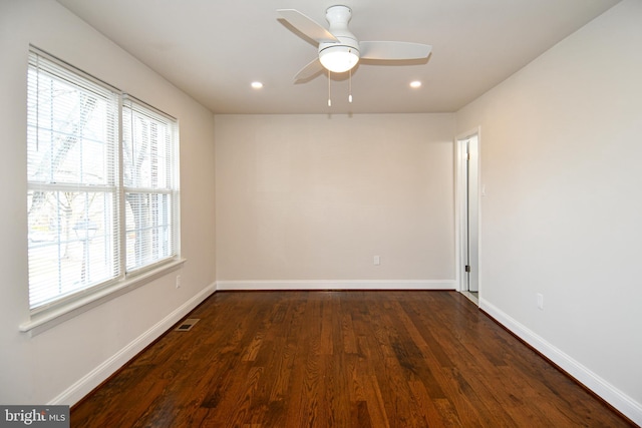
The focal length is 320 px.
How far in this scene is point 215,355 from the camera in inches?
106

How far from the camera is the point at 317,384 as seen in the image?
7.43ft

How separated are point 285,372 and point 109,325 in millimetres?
1362

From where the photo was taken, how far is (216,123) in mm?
4570

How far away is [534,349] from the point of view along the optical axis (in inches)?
108

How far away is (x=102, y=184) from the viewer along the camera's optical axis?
234 centimetres

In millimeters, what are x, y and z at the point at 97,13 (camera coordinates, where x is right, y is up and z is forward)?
(-1441, 1296, 2049)

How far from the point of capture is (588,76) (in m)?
2.20

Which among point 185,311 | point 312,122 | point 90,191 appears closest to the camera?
point 90,191

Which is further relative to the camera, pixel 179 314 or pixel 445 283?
pixel 445 283

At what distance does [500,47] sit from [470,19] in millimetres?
571

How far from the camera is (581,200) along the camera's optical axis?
2.27 metres

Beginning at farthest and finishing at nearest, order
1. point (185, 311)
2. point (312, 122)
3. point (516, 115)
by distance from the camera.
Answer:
point (312, 122) → point (185, 311) → point (516, 115)

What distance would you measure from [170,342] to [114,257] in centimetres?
101

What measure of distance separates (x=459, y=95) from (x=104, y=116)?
3576 mm

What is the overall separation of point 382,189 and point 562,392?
2.97 metres

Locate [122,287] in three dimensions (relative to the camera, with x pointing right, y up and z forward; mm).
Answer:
(-1544, -571, 2473)

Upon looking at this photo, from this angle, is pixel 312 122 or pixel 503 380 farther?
pixel 312 122

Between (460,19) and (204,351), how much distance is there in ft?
10.6

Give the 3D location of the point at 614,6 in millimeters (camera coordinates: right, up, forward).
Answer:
(1831, 1296, 1980)

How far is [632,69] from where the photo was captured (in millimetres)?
1896

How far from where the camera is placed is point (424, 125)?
14.9ft

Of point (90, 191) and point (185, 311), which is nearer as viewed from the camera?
point (90, 191)
